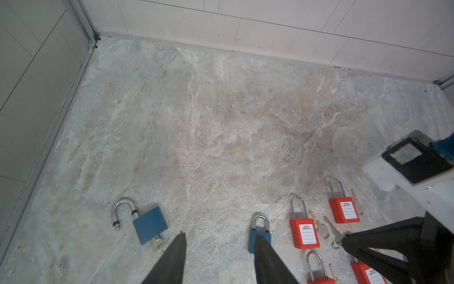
Query: If you pull the shackle at x=123, y=200 toward the centre of the photo, on which side of it are you, right or left?
(A) right
(B) left
Result: A
Query: Should an alarm that triggers when the shackle at x=123, y=200 is right of the gripper in the camera view stay silent?
(A) no
(B) yes
Result: B
Query: Would shifting the gripper to the left, as the camera sees it, shrink its sideways misalignment with the big blue padlock at x=150, y=225?
(A) no
(B) yes
Result: B
